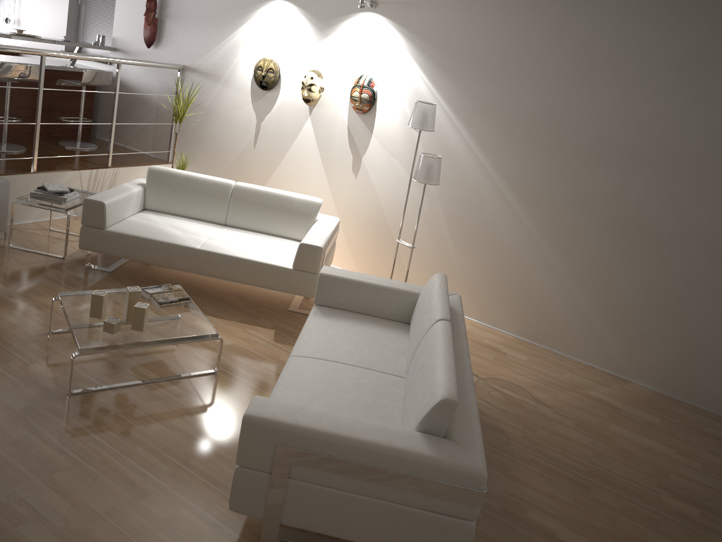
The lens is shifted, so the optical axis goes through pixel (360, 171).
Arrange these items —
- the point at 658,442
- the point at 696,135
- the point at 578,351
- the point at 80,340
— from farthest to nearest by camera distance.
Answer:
the point at 578,351
the point at 696,135
the point at 658,442
the point at 80,340

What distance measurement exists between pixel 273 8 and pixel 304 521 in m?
4.58

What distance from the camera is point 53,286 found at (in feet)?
14.0

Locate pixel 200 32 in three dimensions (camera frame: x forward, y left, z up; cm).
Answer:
(631, 164, 142)

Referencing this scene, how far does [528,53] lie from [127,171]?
4000 mm

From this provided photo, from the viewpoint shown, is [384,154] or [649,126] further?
[384,154]

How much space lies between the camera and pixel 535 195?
4.67 meters

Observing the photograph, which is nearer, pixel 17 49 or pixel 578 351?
pixel 578 351

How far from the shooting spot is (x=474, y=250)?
495 centimetres

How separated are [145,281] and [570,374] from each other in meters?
3.15

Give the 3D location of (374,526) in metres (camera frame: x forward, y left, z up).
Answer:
(2.23, -0.05, -1.28)

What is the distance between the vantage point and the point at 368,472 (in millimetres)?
2189

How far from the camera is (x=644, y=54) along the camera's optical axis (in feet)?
13.9

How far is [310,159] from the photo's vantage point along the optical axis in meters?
5.71

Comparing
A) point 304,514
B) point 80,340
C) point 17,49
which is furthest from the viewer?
point 17,49

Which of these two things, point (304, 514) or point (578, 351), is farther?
point (578, 351)

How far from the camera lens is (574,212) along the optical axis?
4535 millimetres

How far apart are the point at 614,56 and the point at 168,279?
365 cm

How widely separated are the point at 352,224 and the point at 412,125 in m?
1.39

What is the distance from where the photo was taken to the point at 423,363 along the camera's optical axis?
8.96ft

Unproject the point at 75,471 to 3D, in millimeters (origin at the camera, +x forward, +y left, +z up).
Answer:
(2596, 1202, -1259)

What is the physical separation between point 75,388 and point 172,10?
439cm

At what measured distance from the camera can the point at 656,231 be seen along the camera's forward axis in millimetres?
4266
